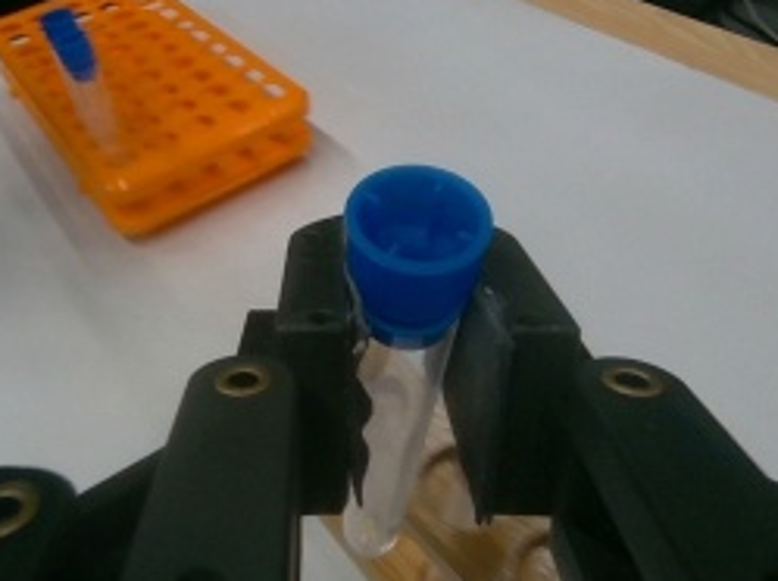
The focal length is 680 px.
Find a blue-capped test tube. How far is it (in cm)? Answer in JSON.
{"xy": [67, 35], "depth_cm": 29.8}
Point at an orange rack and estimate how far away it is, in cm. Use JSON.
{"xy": [207, 107], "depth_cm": 37.3}
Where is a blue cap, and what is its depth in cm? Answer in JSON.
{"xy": [417, 210], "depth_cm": 8.0}
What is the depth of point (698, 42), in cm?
49.8
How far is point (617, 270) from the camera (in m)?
0.324
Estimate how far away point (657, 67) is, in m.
0.444
